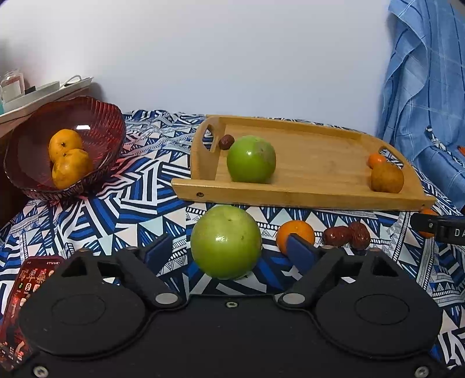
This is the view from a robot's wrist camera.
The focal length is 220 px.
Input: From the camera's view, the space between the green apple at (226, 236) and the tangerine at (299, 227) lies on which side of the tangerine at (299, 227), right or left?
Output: left
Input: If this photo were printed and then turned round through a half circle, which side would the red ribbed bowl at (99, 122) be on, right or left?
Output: right
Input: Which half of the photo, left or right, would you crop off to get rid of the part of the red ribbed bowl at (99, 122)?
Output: left
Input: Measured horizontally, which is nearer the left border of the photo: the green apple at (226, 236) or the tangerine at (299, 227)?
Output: the green apple
